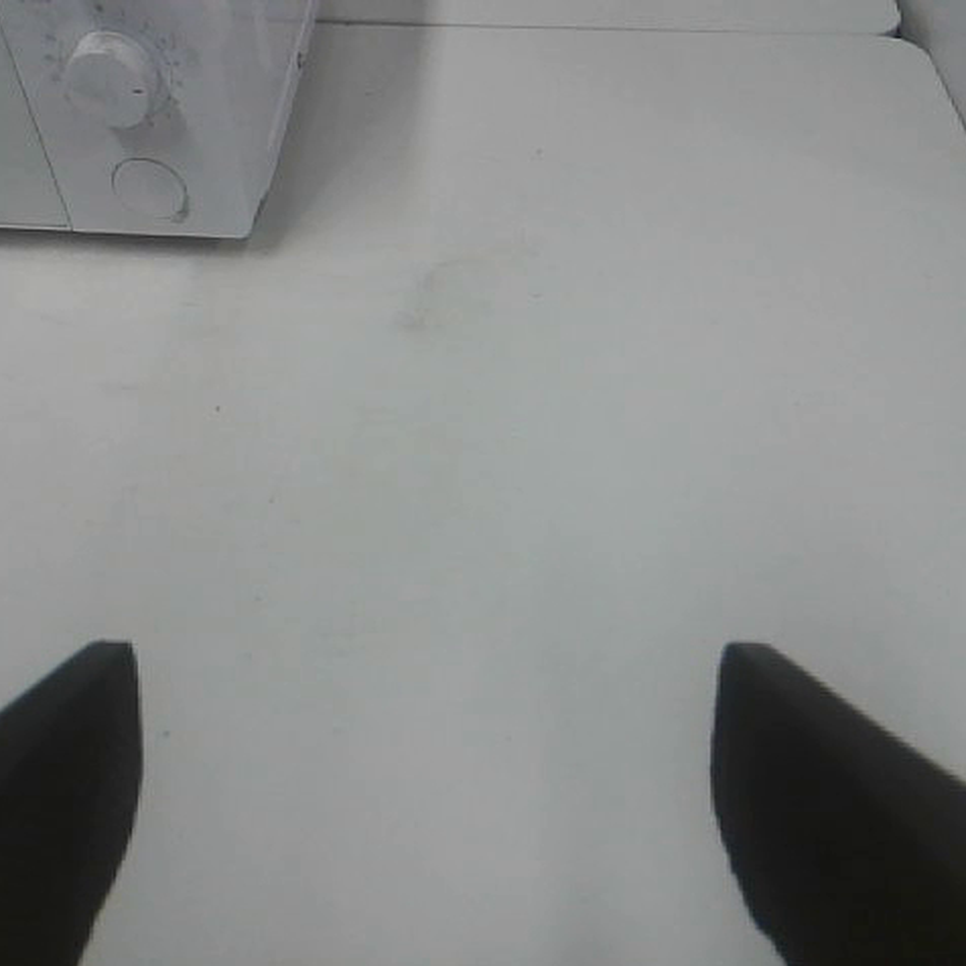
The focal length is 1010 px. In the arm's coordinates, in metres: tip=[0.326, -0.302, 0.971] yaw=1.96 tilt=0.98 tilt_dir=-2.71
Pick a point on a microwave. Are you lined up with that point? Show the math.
Microwave: pixel (185, 124)
Spot straight below the gripper: below the picture
Offset right in the picture ≈ -0.115 m
Offset up in the picture ≈ 0.346 m
Picture right, in the arm's axes = (cos(yaw), sin(yaw)) = (cos(1.96), sin(1.96)) = (-0.379, 0.925)
Picture up, in the arm's axes = (-sin(yaw), cos(yaw)) = (-0.925, -0.379)
Move = offset right × picture right + offset up × picture up = -0.115 × (-0.379, 0.925) + 0.346 × (-0.925, -0.379) = (-0.276, -0.238) m
Target = tip + move = (0.326, -0.302) + (-0.276, -0.238) = (0.050, -0.540) m
Length of the move = √((-0.276)² + (-0.238)²) = 0.364 m
Lined up (within 0.02 m)? 0.364 ≥ 0.02, so no
